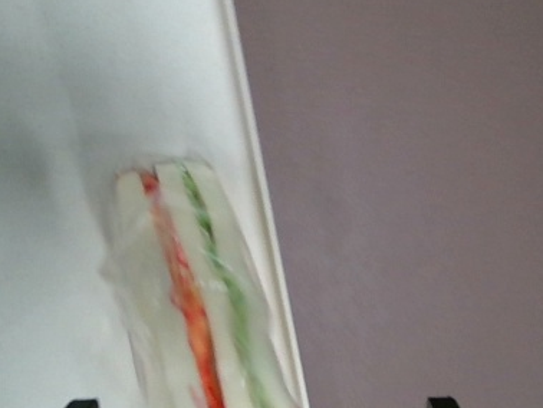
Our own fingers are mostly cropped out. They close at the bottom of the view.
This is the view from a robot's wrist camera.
Can you see if the tray located at x=20, y=55 is left of the fingertips?
Yes.
How far should the end effector advance along its axis to be level with the tray located at x=20, y=55? Use cm. Just the number.
12.3
